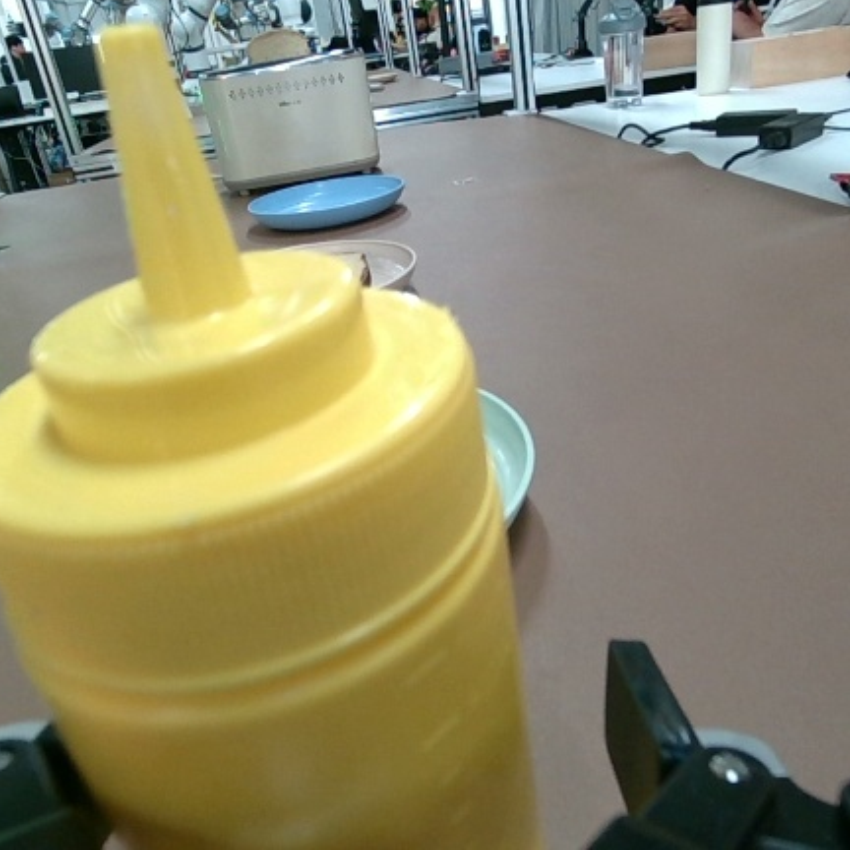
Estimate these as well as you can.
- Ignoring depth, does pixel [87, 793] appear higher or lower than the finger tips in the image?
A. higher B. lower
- B
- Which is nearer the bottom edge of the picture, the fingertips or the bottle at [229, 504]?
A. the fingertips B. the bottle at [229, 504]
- A
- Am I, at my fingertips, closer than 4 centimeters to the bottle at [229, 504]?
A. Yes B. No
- B
